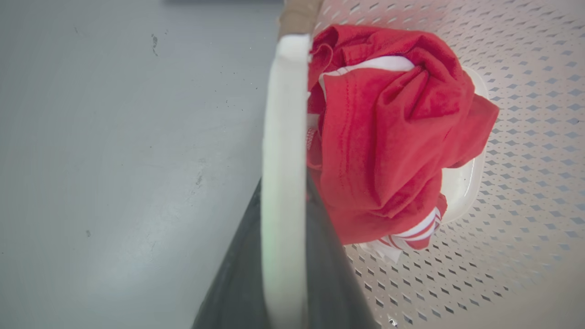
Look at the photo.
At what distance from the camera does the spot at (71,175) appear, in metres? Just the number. 0.427
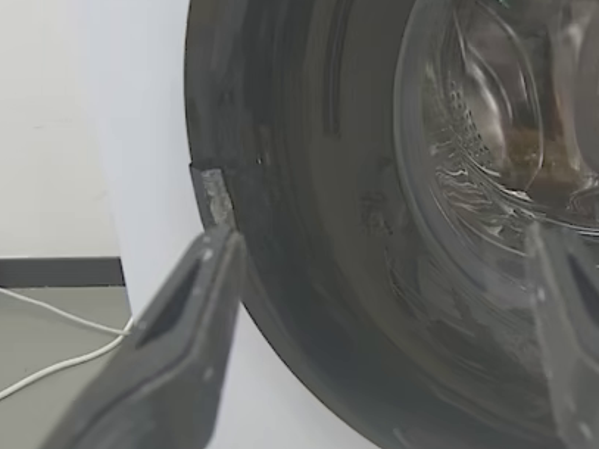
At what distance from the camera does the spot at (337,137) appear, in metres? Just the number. 0.368
